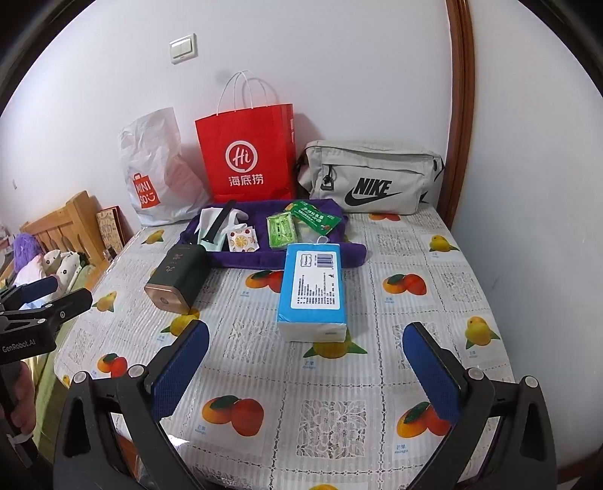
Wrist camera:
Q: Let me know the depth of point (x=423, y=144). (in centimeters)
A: 58.2
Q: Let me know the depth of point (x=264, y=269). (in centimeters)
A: 43.4
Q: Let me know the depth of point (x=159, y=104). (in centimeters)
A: 50.8
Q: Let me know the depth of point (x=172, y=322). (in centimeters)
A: 34.7
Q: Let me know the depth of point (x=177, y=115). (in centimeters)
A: 54.0
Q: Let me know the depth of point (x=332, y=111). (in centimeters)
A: 54.9
